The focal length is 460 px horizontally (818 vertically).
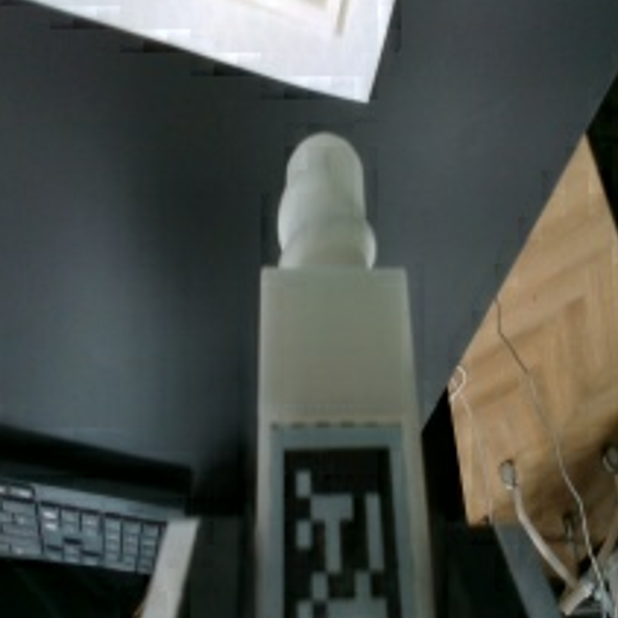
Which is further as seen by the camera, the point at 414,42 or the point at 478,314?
the point at 478,314

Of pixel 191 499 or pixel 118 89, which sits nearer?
pixel 118 89

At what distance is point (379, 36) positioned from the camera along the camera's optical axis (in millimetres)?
220

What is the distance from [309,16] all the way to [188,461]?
13.11 inches

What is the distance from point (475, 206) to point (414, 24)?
10.0 cm

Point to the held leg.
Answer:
[335,350]

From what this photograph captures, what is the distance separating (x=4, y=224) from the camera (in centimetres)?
30.8

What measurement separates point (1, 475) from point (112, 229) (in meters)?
0.230

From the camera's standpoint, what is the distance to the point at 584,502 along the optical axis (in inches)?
93.67

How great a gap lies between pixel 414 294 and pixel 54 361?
0.964ft

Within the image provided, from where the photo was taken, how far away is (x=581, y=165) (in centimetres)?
134.3

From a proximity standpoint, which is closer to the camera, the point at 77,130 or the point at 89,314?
the point at 77,130

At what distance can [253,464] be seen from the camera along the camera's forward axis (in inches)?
19.05

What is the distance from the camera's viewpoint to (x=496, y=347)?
1708 mm

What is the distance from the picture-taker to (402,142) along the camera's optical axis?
0.289 meters

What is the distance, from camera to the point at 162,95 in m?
0.265

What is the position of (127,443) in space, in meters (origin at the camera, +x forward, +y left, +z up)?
(0.452, 0.176, -0.074)

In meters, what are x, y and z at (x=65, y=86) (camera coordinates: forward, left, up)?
(0.260, 0.136, 0.070)
